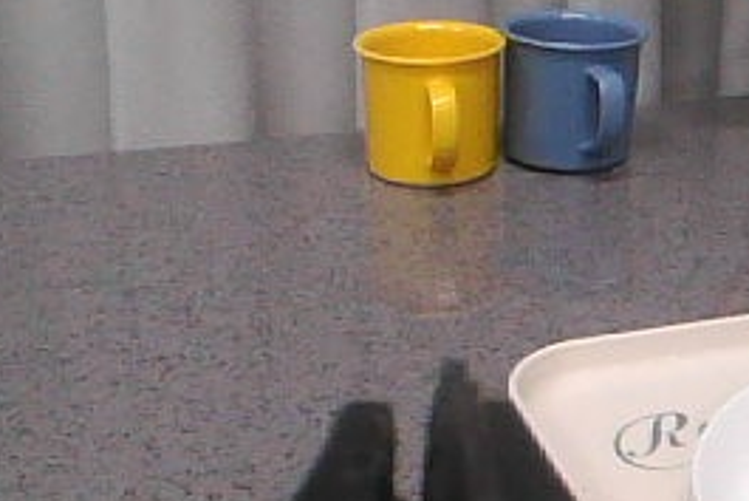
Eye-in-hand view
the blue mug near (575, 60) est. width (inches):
2.6
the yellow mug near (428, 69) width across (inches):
2.6
